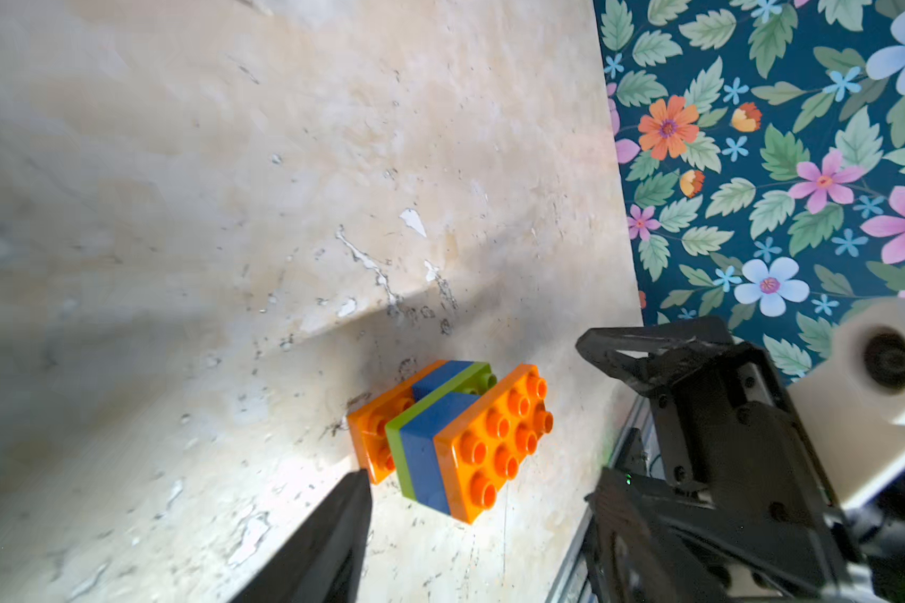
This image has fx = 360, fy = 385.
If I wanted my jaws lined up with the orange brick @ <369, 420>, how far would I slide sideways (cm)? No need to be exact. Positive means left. 5
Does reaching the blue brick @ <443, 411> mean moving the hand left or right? left
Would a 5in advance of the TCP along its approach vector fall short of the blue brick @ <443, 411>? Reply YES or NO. NO
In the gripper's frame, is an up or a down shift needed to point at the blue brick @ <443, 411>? down
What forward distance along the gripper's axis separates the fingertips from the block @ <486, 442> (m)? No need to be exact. 0.03
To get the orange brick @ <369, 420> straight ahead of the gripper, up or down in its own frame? down
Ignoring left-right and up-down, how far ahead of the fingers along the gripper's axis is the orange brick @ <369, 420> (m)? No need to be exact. 0.06
